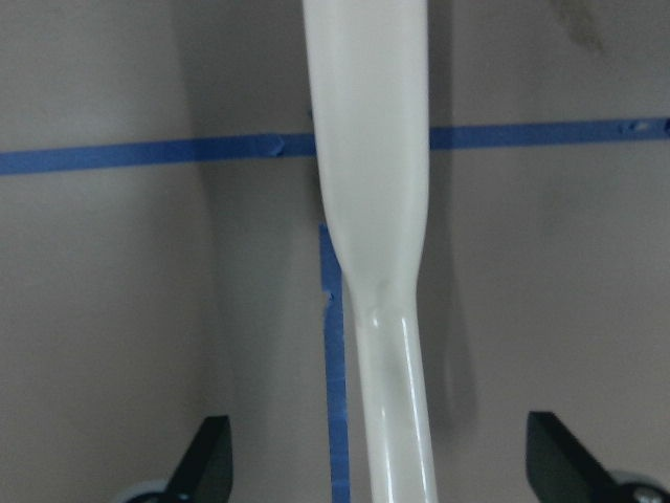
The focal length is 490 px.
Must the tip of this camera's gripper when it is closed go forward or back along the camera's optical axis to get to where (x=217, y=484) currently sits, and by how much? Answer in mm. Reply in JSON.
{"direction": "back", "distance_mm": 31}

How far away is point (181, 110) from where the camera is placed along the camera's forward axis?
20.9cm

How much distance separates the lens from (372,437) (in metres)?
0.19

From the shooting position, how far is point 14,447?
255mm

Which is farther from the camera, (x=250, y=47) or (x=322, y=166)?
(x=250, y=47)

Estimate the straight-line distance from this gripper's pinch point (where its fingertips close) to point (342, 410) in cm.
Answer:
9.7

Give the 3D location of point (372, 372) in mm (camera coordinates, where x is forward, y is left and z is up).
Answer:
(185, -13, -45)

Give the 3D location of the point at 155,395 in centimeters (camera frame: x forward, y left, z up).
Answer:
(24.8, 9.3, -7.3)

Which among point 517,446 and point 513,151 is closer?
point 513,151

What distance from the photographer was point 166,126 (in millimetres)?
211

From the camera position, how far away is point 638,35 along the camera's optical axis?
0.678 feet

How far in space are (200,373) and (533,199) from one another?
18.3cm

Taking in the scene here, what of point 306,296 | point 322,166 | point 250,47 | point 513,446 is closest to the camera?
point 322,166

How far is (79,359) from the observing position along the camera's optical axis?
0.24 meters

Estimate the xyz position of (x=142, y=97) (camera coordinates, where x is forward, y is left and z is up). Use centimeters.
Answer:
(20.7, 8.3, 6.6)

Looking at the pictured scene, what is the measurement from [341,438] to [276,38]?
198mm

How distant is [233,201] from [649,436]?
0.26m

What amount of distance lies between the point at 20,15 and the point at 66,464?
220 mm

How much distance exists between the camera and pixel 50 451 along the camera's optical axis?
0.841ft

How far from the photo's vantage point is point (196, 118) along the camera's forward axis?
210mm

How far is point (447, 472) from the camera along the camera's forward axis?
267 millimetres

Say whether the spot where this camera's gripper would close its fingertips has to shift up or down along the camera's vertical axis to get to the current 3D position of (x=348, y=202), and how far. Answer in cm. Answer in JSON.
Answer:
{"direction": "up", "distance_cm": 7.5}

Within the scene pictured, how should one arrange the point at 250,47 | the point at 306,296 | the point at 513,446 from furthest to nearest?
the point at 513,446
the point at 306,296
the point at 250,47

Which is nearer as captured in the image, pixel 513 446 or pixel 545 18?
pixel 545 18

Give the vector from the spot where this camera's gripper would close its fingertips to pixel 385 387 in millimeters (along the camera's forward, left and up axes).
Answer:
(24, -6, 7)

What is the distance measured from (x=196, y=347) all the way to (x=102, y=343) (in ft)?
0.15

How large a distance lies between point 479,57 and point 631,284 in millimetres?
134
